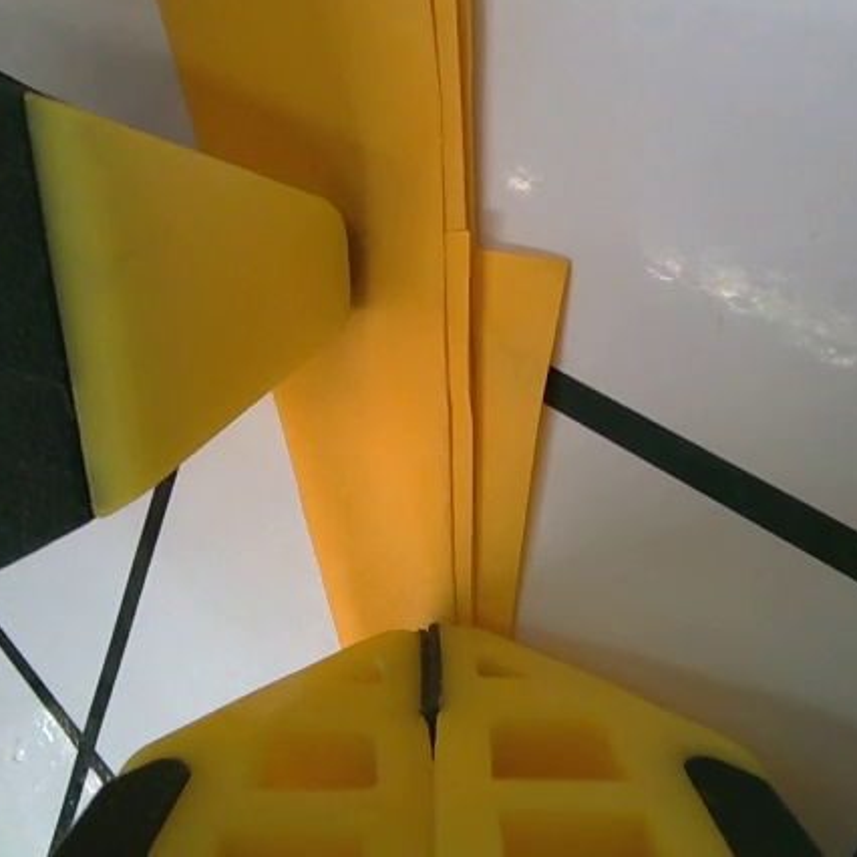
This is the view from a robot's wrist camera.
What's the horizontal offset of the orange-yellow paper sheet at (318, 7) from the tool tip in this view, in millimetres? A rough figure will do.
14 mm to the left
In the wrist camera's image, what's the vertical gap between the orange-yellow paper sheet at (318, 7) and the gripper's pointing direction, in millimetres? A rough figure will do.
70 mm up
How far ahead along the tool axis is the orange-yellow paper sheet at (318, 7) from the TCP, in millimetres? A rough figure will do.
39 mm
